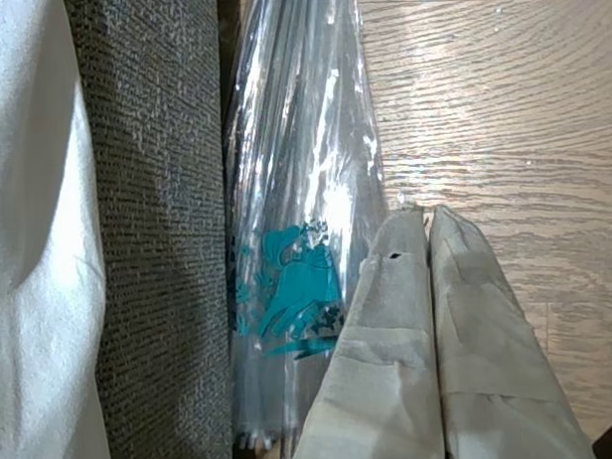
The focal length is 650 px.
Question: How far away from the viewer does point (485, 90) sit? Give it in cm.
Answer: Somewhere near 55.7 centimetres.

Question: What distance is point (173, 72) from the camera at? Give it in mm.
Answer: Its depth is about 367 millimetres.

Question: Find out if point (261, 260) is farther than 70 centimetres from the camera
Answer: No

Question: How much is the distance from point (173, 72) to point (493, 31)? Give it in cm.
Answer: Roughly 31.4 centimetres in a straight line.

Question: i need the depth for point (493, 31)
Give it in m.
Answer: I'd estimate 0.556 metres.

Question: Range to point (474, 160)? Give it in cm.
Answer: It's 55.8 centimetres away.

